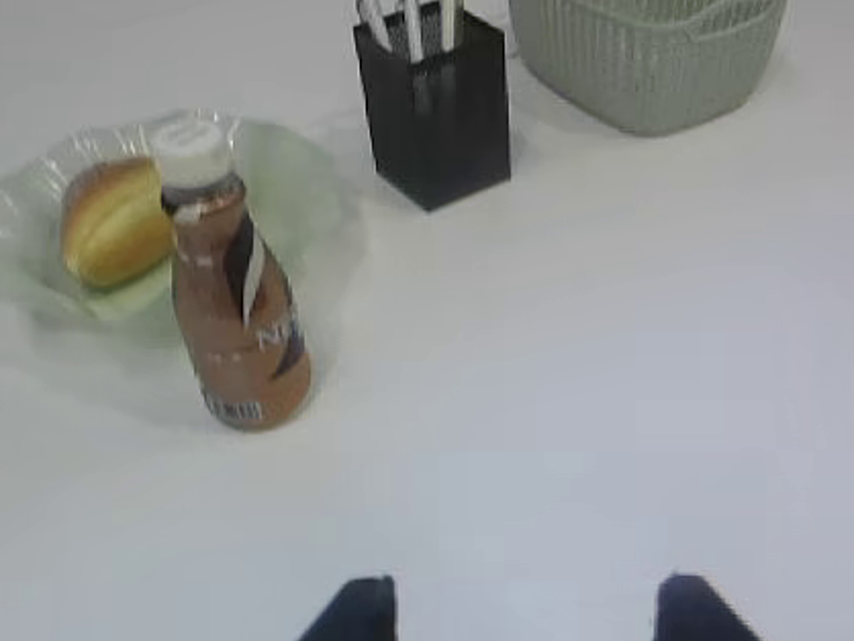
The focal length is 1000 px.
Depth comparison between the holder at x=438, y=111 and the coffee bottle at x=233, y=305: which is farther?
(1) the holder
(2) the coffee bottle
(1)
